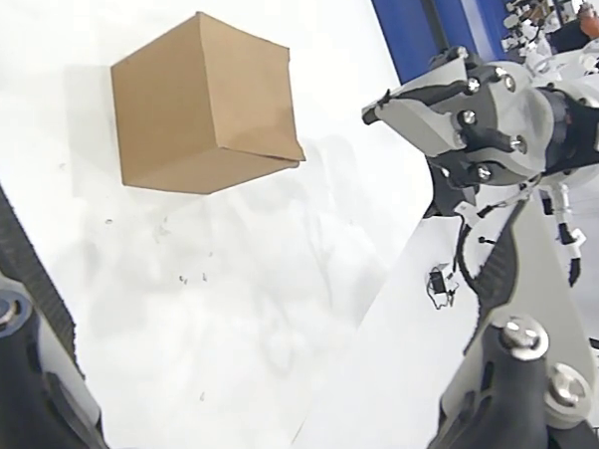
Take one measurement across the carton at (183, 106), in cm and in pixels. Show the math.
Actual span: about 11.1 cm
Endpoints: (115, 116), (290, 91)
Apparent span = sqrt((290 - 115)^2 + (116 - 91)^2) = 177 px
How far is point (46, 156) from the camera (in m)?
0.254
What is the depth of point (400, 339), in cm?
243.1
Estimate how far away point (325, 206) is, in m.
0.500
